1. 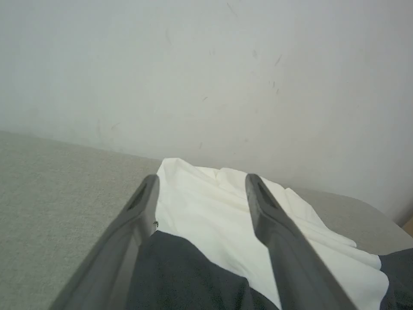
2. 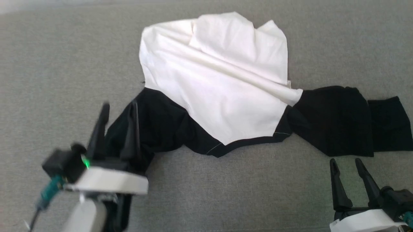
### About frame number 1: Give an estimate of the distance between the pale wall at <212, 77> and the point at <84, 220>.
approx. 0.393 m

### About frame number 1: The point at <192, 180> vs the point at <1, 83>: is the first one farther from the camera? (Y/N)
N

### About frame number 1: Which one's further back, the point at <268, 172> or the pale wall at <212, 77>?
the point at <268, 172>

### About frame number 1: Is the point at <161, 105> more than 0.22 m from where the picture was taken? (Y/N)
Y

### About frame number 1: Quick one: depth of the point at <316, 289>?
approx. 0.053 m

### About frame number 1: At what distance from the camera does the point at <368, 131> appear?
approx. 0.650 m

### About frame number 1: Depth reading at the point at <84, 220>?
approx. 0.246 m

